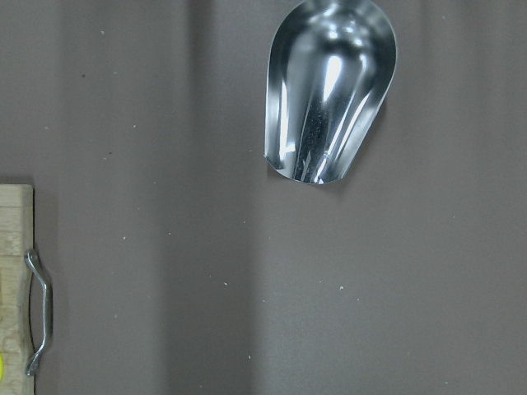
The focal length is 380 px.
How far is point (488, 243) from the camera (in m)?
0.32
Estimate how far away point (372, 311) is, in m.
0.33
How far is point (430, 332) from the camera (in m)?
0.33
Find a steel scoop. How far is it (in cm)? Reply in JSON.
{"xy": [333, 51], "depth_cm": 30.2}
